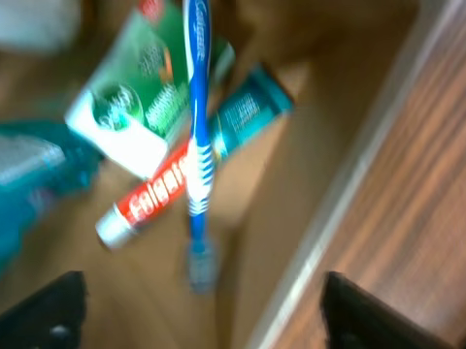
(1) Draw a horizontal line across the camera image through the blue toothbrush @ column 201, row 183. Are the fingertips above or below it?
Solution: below
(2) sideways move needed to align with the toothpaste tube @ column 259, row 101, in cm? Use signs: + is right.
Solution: +3.3
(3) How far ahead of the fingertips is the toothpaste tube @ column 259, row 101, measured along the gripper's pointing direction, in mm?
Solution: 119
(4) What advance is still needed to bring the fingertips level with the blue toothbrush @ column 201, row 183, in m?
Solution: 0.091
